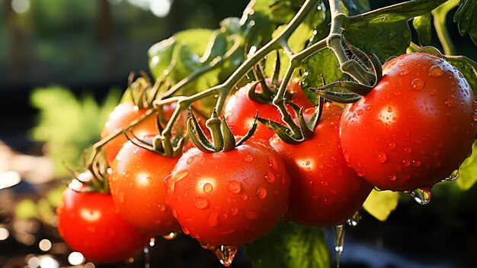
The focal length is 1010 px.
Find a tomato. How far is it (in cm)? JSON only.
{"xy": [228, 194], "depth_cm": 50.7}
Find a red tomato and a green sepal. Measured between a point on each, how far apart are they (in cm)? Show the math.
Red tomato: pixel (410, 124), depth ≈ 47.2 cm
Green sepal: pixel (337, 96), depth ≈ 48.6 cm
Difference in the image plane ≈ 3.5 cm
Depth difference = 48.6 - 47.2 = 1.4 cm
Total distance = √(difference in the image plane² + depth difference²) = √(3.5² + 1.4²) = 3.8 cm
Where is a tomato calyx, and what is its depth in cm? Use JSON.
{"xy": [216, 134], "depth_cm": 51.6}
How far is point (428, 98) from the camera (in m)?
0.471
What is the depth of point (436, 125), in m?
0.471
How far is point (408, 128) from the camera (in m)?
0.472
